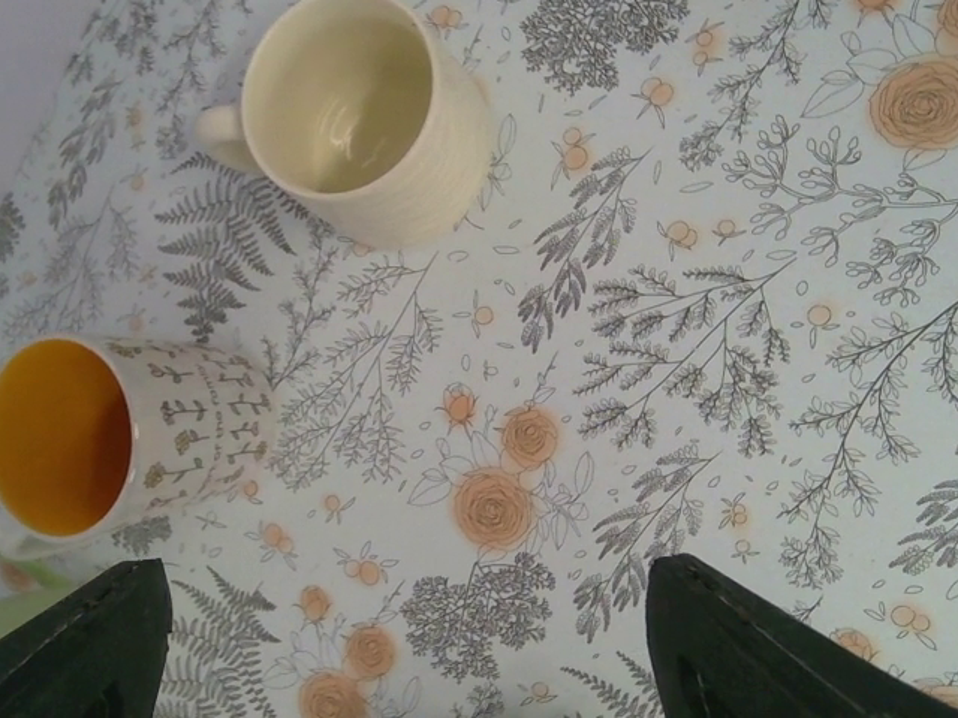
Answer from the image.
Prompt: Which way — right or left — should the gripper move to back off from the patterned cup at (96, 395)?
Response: right

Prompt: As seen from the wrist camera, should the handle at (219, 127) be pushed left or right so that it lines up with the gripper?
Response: right

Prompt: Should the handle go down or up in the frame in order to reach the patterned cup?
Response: down

